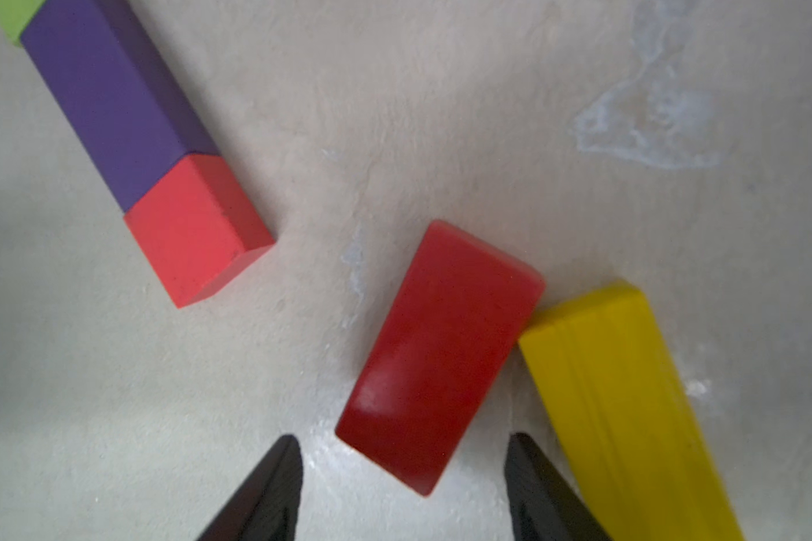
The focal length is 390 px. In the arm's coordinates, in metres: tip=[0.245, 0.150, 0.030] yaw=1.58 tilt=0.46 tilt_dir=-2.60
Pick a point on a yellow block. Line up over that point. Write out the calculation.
Yellow block: pixel (630, 425)
Spot straight below the gripper: (410, 451)
Offset right in the image ≈ 0.050 m
Offset up in the image ≈ 0.013 m
Image right, in the arm's axes = (cos(yaw), sin(yaw)) = (cos(1.58), sin(1.58)) = (-0.009, 1.000)
Image up, in the arm's axes = (-sin(yaw), cos(yaw)) = (-1.000, -0.009)
Move = offset right · image right + offset up · image up = 0.050 · (-0.009, 1.000) + 0.013 · (-1.000, -0.009) = (-0.013, 0.050) m
Target = tip + move = (0.245, 0.150) + (-0.013, 0.050) = (0.232, 0.200) m
Length of the move = √((-0.013)² + 0.050²) = 0.052 m
Lined up before the move (within 0.02 m)? 0.052 ≥ 0.02, so no
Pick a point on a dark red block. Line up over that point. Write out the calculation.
Dark red block: pixel (442, 354)
Spot straight below the gripper: (410, 451)
Offset right in the image ≈ 0.007 m
Offset up in the image ≈ 0.025 m
Image right, in the arm's axes = (cos(yaw), sin(yaw)) = (cos(1.58), sin(1.58)) = (-0.009, 1.000)
Image up, in the arm's axes = (-sin(yaw), cos(yaw)) = (-1.000, -0.009)
Move = offset right · image right + offset up · image up = 0.007 · (-0.009, 1.000) + 0.025 · (-1.000, -0.009) = (-0.025, 0.007) m
Target = tip + move = (0.245, 0.150) + (-0.025, 0.007) = (0.220, 0.157) m
Length of the move = √((-0.025)² + 0.007²) = 0.026 m
Lined up before the move (within 0.02 m)? 0.026 ≥ 0.02, so no
